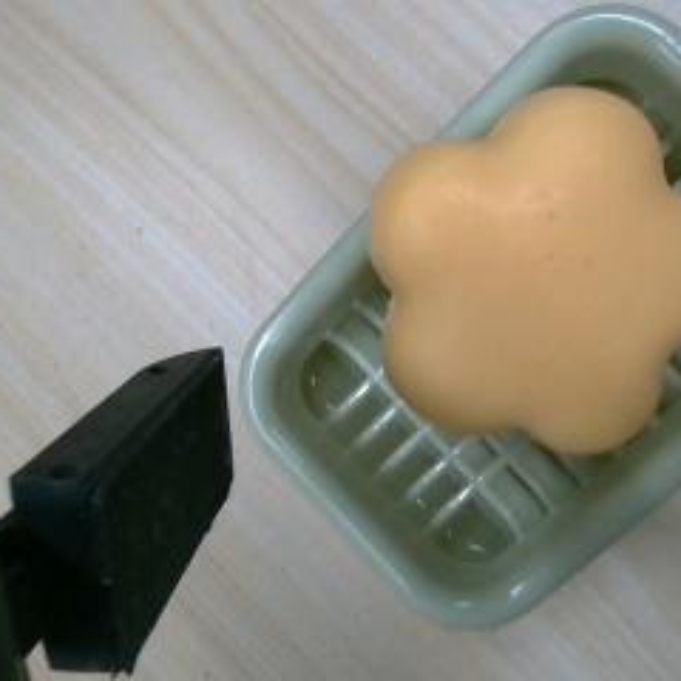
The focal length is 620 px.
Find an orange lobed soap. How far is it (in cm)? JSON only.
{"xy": [554, 265], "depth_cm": 10.4}
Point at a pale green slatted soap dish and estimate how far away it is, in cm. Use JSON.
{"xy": [475, 517], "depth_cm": 15.4}
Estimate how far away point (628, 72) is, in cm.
12.7
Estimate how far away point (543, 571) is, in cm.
13.0
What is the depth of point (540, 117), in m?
0.105
